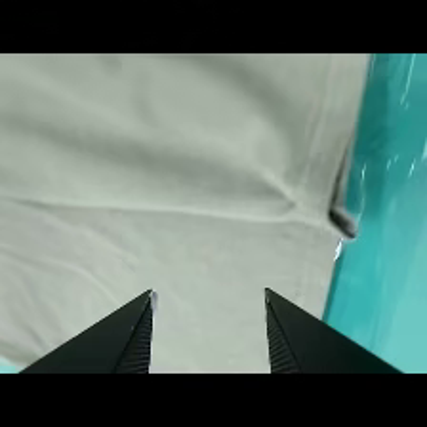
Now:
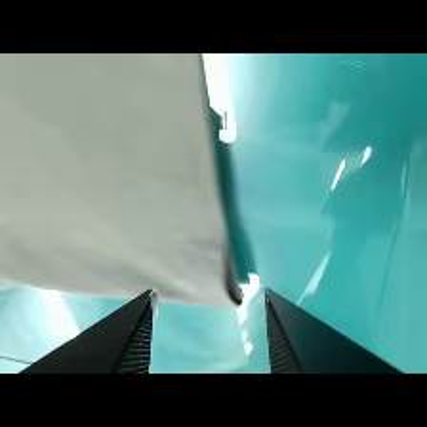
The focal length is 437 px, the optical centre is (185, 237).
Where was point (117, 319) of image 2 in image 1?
on the gripper
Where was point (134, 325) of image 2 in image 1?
on the gripper
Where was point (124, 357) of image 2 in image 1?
on the gripper
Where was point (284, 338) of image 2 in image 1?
on the gripper
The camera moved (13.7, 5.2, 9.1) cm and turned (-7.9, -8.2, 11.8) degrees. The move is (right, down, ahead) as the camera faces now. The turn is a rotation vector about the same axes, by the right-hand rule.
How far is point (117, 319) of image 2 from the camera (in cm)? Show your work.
In image 1: it moves with the camera, so can't triangulate
Depth by eye ~ 13.6 cm
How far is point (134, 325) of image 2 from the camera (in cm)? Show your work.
In image 1: it moves with the camera, so can't triangulate
Depth by eye ~ 13.5 cm
